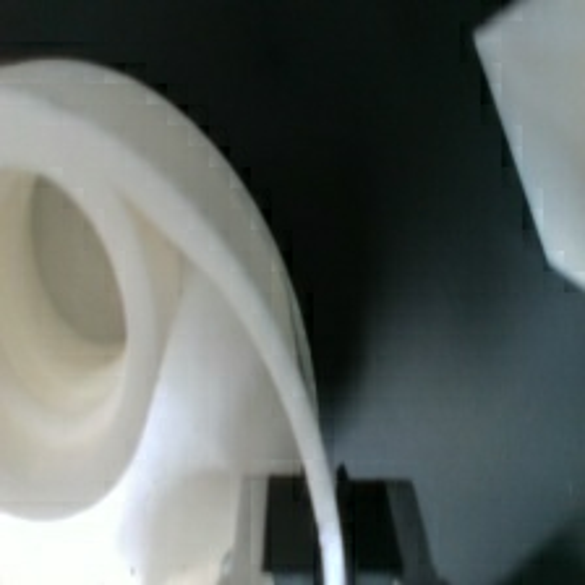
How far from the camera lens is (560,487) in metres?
0.11

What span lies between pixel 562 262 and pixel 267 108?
7.1 centimetres

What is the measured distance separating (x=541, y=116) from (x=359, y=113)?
1.58 inches

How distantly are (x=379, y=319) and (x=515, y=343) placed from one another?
0.03 m

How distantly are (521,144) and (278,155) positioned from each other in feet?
0.17

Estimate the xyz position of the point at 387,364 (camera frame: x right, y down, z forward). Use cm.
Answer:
(2.2, 1.0, 9.7)

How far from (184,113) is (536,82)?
0.244ft

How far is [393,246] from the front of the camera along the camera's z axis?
0.09m

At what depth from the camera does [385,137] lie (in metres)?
0.09

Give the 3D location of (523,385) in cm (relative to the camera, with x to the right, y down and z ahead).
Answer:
(5.6, 1.3, 10.2)

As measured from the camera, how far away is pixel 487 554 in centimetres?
10.9

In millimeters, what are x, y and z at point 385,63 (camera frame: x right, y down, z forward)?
(18, -26, 86)

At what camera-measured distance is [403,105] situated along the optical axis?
0.09 meters

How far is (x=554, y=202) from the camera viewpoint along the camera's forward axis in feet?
0.31

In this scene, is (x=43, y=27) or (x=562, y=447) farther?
(x=562, y=447)

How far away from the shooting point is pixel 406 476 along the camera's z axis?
0.338ft

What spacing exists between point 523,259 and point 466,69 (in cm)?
2.9

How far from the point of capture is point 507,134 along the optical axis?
3.56 inches

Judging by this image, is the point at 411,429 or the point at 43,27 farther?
the point at 411,429

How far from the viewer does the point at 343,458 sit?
0.10m
